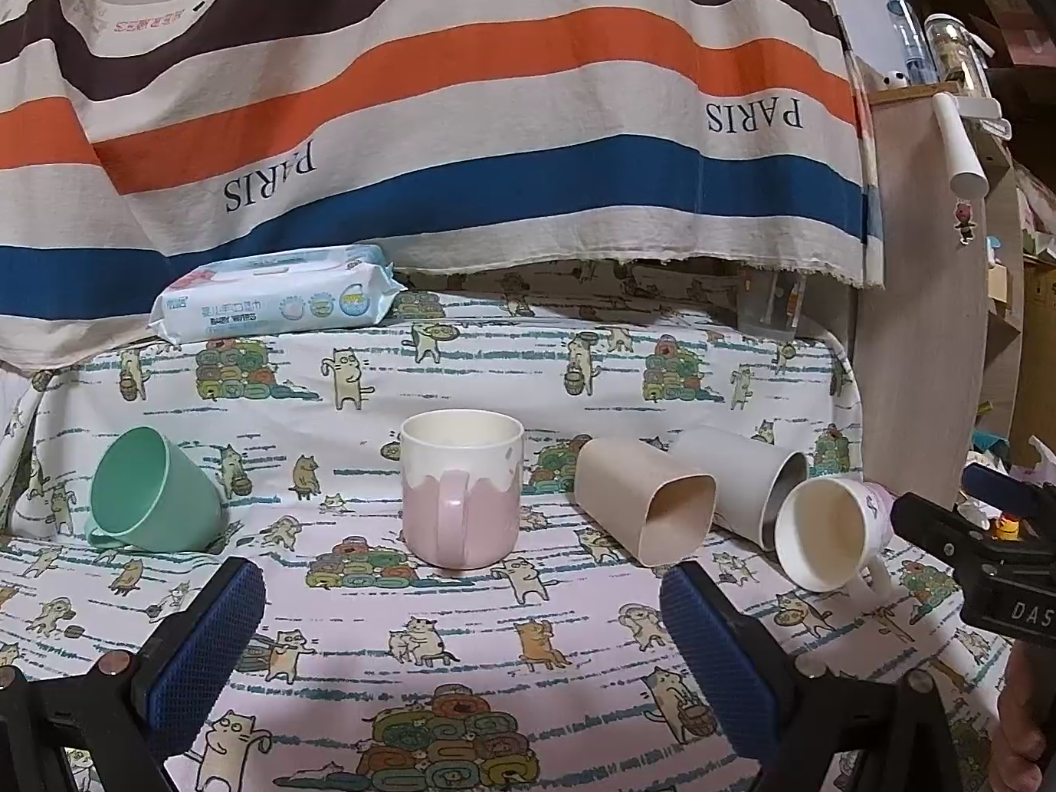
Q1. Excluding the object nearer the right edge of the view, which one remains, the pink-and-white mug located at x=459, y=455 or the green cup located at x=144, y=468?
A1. The green cup

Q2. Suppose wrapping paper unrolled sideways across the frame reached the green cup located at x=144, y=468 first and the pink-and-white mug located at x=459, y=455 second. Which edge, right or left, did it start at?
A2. Left

